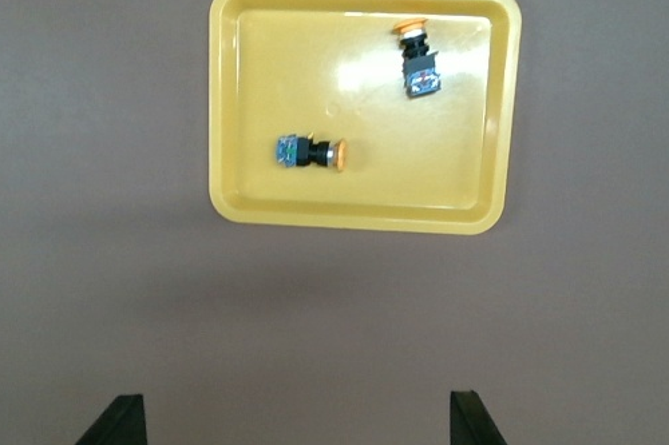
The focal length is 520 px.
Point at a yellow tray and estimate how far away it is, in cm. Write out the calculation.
Location: (307, 58)
Edge pixels: (210, 102), (511, 111)
Size in pixels = √((511 − 210)² + (111 − 102)²) = 301 px
Real size ≈ 33.0 cm
Distance = focal length × real size ÷ size in pixels = 520 × 33.0 ÷ 301 = 57.0 cm
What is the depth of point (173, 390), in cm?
67.1
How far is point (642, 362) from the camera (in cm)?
61.1
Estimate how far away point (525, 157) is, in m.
0.58
